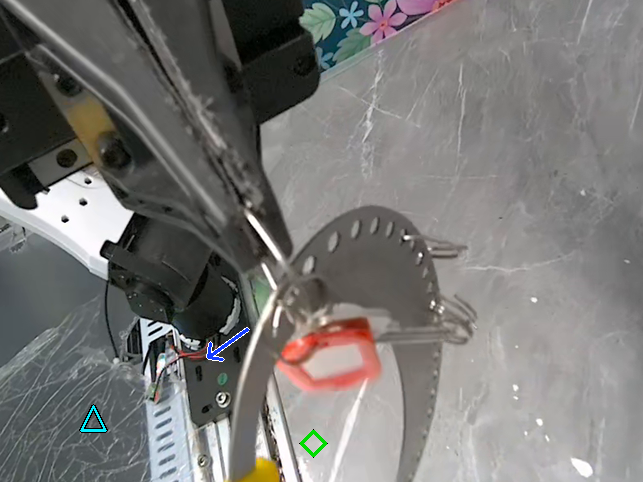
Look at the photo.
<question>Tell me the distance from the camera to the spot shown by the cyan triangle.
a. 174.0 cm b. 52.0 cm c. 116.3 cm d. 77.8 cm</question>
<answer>b</answer>
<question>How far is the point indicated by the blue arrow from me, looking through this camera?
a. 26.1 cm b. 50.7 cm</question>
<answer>b</answer>
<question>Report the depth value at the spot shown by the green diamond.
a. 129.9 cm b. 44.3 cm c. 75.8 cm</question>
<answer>b</answer>
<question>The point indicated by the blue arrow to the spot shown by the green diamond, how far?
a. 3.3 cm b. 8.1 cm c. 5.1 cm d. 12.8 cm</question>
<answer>d</answer>
